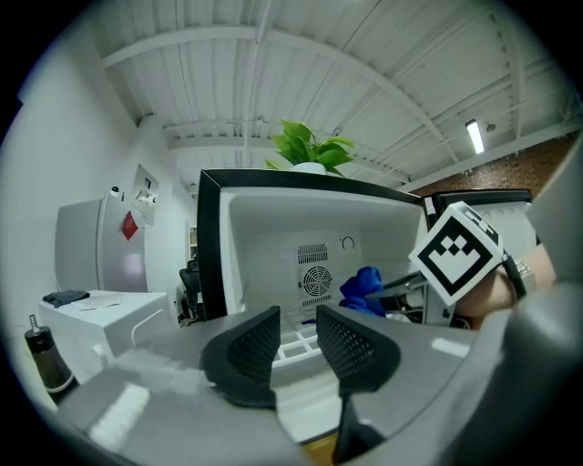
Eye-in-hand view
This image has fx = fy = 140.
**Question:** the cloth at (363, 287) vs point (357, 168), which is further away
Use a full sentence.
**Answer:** Between the cloth at (363, 287) and point (357, 168), the more distant from the lens is point (357, 168).

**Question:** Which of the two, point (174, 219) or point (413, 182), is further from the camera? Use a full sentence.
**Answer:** Depth comparison of point (174, 219) and point (413, 182): the farther is point (413, 182).

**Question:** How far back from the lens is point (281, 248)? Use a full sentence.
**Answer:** Seen from the camera, point (281, 248) lies at a depth of 0.343 meters.

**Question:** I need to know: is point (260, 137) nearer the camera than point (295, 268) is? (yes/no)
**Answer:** no

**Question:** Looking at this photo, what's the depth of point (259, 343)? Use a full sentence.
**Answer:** The range from the camera to point (259, 343) is 0.075 meters.

